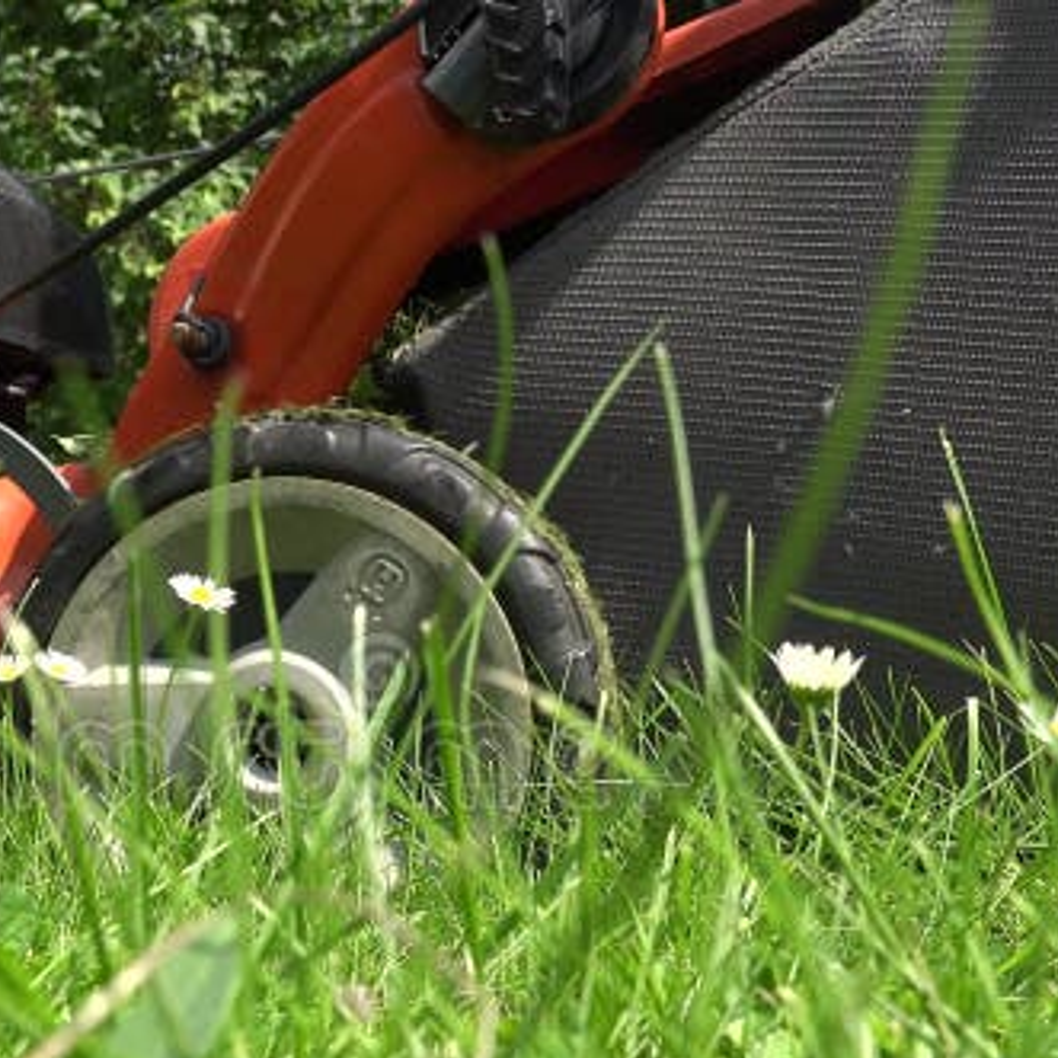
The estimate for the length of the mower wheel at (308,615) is 0.20 meters.
